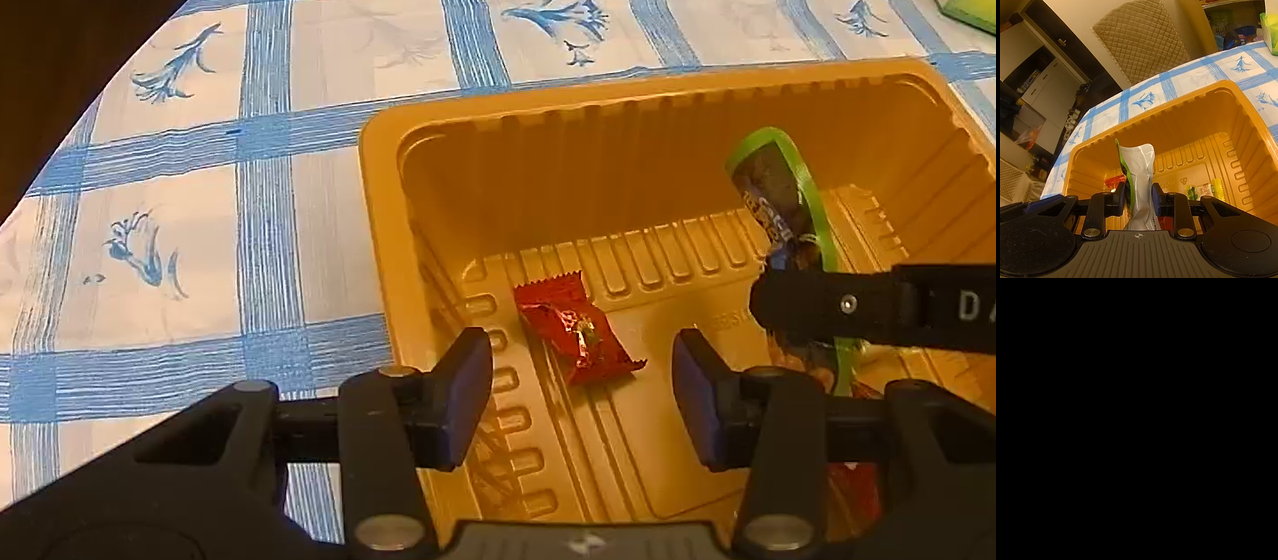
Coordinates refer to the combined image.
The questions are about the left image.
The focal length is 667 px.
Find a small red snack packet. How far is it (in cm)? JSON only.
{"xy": [577, 334], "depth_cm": 23.6}
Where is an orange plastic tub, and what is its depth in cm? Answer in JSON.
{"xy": [389, 188], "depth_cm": 20.8}
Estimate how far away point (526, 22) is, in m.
0.37
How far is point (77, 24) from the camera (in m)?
1.35
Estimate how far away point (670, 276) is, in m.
0.28
